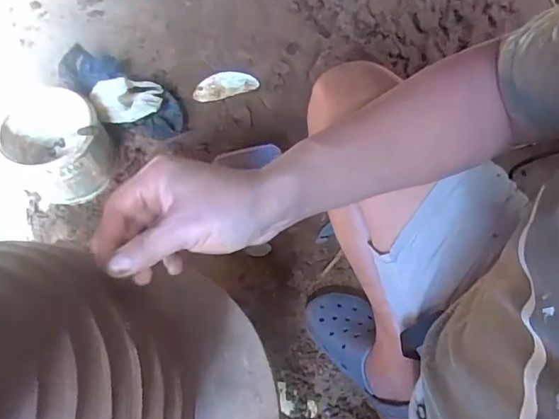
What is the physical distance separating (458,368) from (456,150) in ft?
0.58

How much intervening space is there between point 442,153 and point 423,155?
1.7 cm

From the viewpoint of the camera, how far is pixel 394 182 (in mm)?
391

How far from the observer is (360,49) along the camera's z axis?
939 millimetres

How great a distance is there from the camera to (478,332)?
13.67 inches

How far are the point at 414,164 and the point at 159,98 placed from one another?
25.85 inches

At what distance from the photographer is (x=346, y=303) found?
0.76m

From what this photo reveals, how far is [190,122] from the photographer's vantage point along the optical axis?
3.112 ft

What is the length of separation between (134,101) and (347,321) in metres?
0.56

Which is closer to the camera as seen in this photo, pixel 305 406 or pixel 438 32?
pixel 305 406

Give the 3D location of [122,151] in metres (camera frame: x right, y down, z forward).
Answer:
(-0.310, -0.113, 0.935)

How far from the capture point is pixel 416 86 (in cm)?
39.1

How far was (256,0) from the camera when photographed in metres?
1.04

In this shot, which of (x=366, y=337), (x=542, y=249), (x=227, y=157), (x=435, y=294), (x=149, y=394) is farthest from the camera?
(x=227, y=157)

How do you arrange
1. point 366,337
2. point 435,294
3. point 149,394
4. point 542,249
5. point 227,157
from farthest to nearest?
point 227,157 → point 366,337 → point 435,294 → point 149,394 → point 542,249

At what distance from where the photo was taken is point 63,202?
0.90 m

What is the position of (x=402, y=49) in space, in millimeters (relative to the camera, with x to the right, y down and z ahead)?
(234, -303, 887)

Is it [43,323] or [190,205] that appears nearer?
[43,323]

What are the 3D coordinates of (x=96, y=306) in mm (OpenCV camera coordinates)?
(-125, 67, 321)

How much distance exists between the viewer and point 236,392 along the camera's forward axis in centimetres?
50.3

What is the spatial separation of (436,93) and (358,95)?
0.570ft

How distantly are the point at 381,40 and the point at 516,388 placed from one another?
0.75m

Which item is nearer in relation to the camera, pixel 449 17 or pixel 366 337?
pixel 366 337
